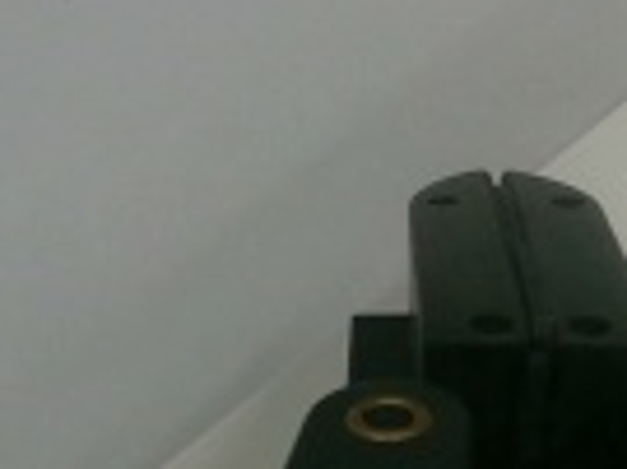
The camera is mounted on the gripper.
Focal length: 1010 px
Of pixel (48, 299) and pixel (438, 25), nearest the camera position is pixel (48, 299).
Between pixel (67, 397) and pixel (11, 48), the nearer to the camera turns out to be pixel (67, 397).
Relative to the camera, pixel (294, 234) sits at a depth of fifteen centimetres.
